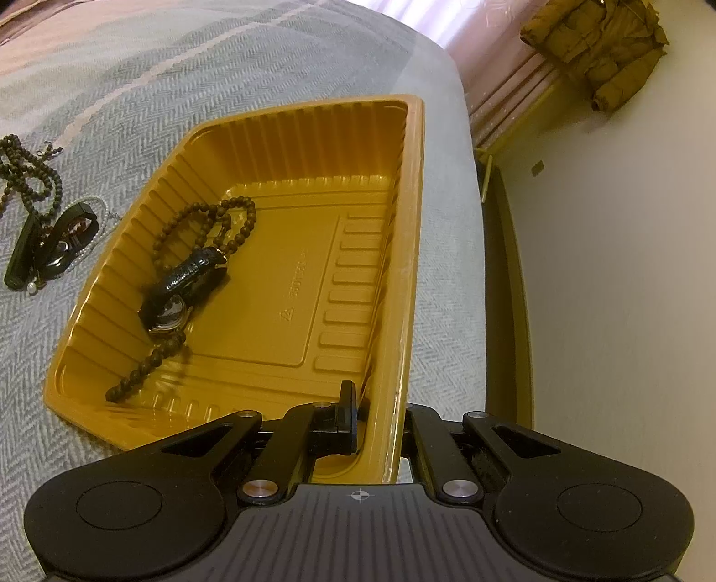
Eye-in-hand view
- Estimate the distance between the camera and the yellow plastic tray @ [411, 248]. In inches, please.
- 6.0 inches.
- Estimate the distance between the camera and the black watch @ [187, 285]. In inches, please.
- 8.7 inches.
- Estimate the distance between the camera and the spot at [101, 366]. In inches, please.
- 6.4 inches.
